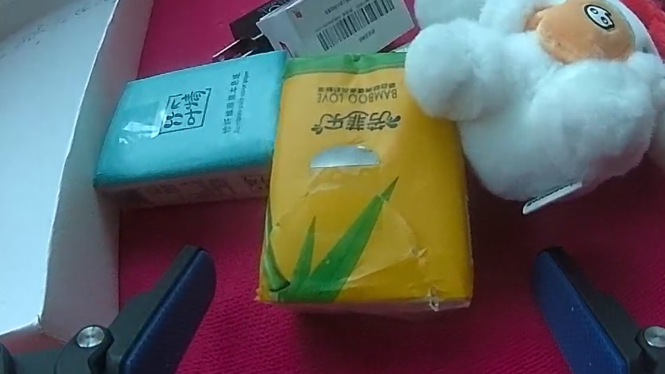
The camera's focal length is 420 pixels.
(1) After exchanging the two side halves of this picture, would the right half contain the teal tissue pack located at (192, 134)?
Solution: yes
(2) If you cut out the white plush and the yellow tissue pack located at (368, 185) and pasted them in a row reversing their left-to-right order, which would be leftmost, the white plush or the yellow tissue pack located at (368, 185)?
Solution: the white plush
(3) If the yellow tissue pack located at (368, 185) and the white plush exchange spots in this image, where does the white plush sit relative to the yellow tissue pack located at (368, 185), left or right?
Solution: left
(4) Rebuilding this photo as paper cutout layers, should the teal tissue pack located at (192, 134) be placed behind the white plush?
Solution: yes
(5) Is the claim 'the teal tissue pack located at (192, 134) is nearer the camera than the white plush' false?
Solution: yes
